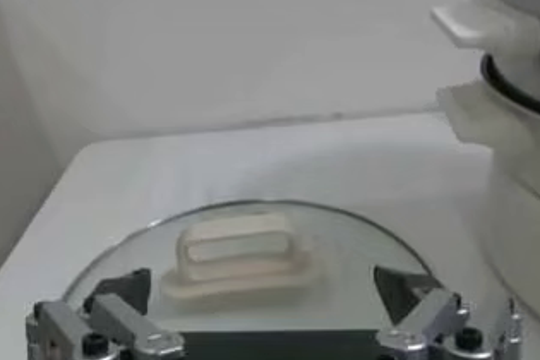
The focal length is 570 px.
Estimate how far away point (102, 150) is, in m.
0.708
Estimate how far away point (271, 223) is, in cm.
38.9
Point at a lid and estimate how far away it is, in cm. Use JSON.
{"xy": [261, 266], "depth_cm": 39.8}
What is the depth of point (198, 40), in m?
0.691
